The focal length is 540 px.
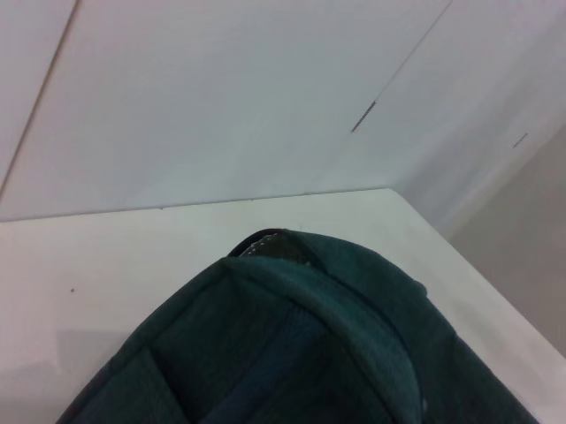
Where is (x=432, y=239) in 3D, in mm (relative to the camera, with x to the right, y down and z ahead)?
(241, 40, 843)

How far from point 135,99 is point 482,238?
4.541 feet

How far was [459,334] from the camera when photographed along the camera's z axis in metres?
0.67

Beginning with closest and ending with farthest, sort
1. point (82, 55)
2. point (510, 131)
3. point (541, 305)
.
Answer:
point (82, 55) < point (510, 131) < point (541, 305)

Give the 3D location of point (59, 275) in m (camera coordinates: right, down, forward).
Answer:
(-0.152, 0.043, 0.379)

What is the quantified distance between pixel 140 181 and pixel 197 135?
0.201 feet

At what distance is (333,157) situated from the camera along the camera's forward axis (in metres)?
0.65

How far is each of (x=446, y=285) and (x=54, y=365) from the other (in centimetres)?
55.9

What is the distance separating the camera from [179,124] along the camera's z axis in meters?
0.42

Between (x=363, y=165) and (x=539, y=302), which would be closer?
(x=363, y=165)

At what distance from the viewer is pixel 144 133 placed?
1.319ft

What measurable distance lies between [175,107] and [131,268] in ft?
0.43

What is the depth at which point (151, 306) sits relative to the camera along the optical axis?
16.04 inches

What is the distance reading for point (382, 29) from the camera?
1.596 ft

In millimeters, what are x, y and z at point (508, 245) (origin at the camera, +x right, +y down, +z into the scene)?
(648, 86, 1522)

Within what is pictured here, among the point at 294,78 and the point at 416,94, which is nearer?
the point at 294,78

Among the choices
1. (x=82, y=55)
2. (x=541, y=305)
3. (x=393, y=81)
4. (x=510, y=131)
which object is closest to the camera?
(x=82, y=55)

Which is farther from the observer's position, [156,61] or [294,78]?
[294,78]

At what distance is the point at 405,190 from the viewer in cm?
95.1

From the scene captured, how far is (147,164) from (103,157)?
1.76 inches

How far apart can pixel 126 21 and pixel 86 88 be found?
5.1cm

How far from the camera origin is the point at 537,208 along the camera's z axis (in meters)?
1.47

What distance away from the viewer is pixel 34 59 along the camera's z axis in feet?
0.98
